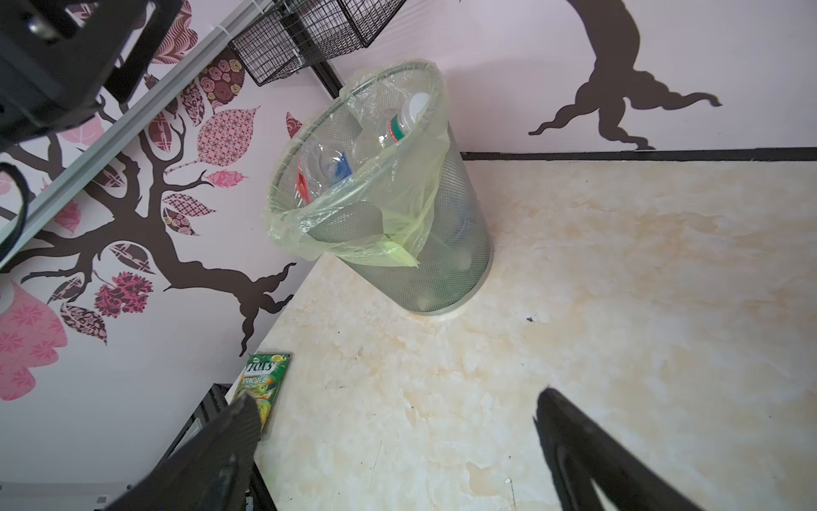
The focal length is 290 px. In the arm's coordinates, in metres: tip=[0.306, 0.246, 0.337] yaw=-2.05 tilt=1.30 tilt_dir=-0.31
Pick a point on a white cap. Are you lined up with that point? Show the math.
White cap: at (404, 119)
Spot straight below the gripper: (549, 500)
Error right in the picture ≈ -0.006 m
Error up in the picture ≈ 0.285 m
Picture right, in the arm's axes = (cos(yaw), sin(yaw)) = (cos(-2.05), sin(-2.05)) = (-0.461, -0.887)
Picture up, in the arm's axes = (-sin(yaw), cos(yaw)) = (0.887, -0.461)
Move = error right × picture right + error up × picture up = -0.006 × (-0.461, -0.887) + 0.285 × (0.887, -0.461) = (0.256, -0.126) m
Target = tip + move = (0.306, 0.246) + (0.256, -0.126) = (0.562, 0.120) m
Length of the move = √(0.256² + (-0.126)²) = 0.285 m
Lined up (within 0.02 m)? 0.285 ≥ 0.02, so no
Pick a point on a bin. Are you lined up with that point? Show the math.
Bin: at (441, 247)
Spot straight below the gripper: (549, 500)
Error right in the picture ≈ -0.028 m
Error up in the picture ≈ 0.228 m
Picture right, in the arm's axes = (cos(yaw), sin(yaw)) = (cos(-2.05), sin(-2.05)) = (-0.461, -0.887)
Picture up, in the arm's axes = (-sin(yaw), cos(yaw)) = (0.887, -0.461)
Move = error right × picture right + error up × picture up = -0.028 × (-0.461, -0.887) + 0.228 × (0.887, -0.461) = (0.215, -0.080) m
Target = tip + move = (0.306, 0.246) + (0.215, -0.080) = (0.521, 0.166) m
Length of the move = √(0.215² + (-0.080)²) = 0.229 m
Lined up (within 0.02 m)? 0.229 ≥ 0.02, so no
